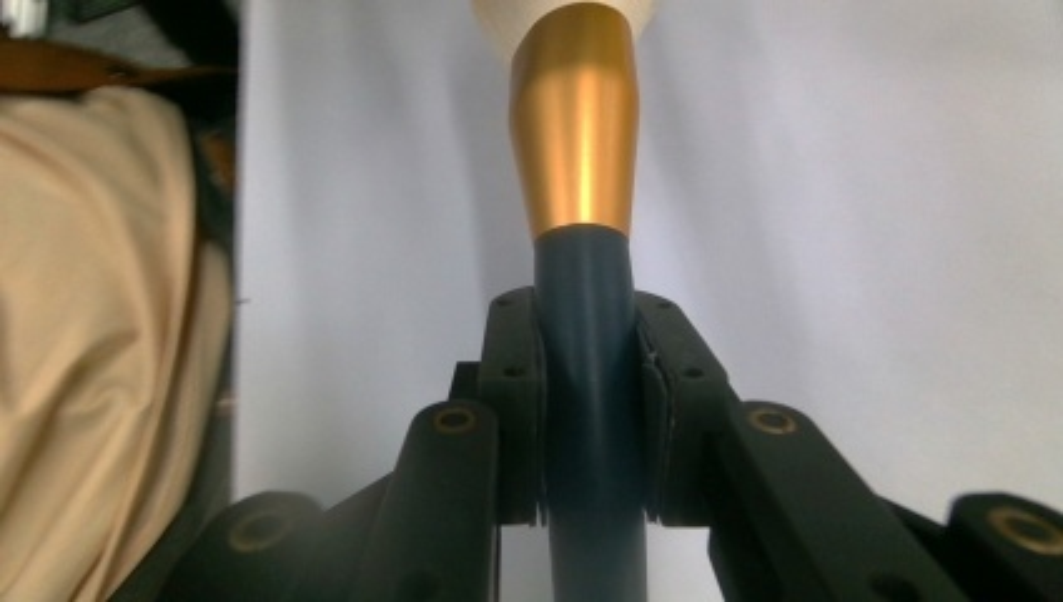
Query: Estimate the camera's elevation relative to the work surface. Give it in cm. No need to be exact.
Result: 18 cm.
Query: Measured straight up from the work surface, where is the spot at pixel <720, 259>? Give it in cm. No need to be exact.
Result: 0 cm.
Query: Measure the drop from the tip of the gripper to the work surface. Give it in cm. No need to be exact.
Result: 6 cm.
